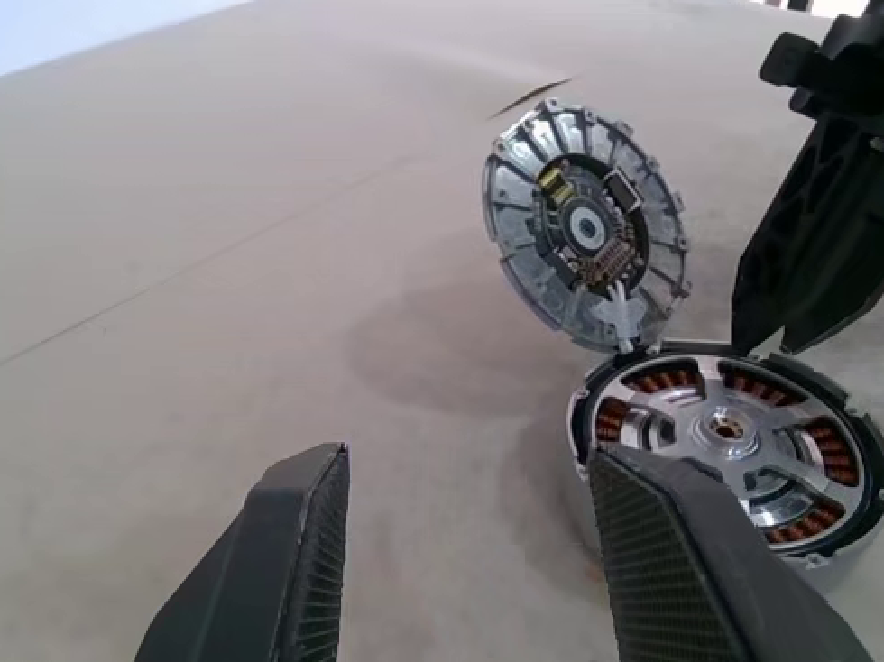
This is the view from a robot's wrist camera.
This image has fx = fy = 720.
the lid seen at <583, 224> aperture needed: 8 cm
